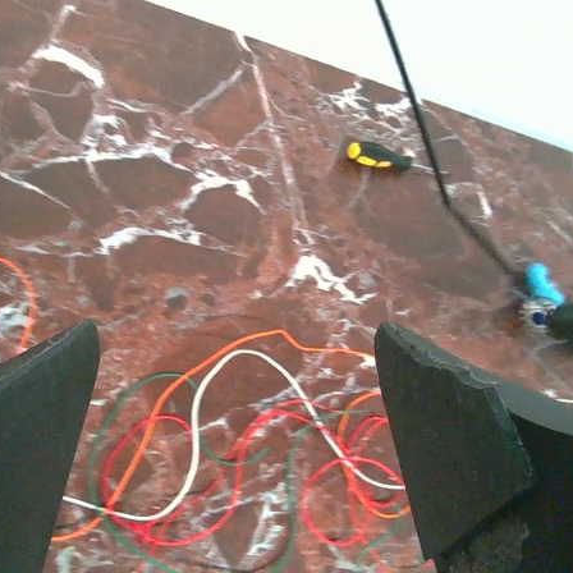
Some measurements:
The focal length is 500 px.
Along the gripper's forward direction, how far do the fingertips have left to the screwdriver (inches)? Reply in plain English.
In the gripper's forward direction, the gap from the tips to the screwdriver measures 13.6 in.
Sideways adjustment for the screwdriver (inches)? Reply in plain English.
Seen from the wrist camera, the screwdriver is offset from the fingertips by 5.7 in to the right.
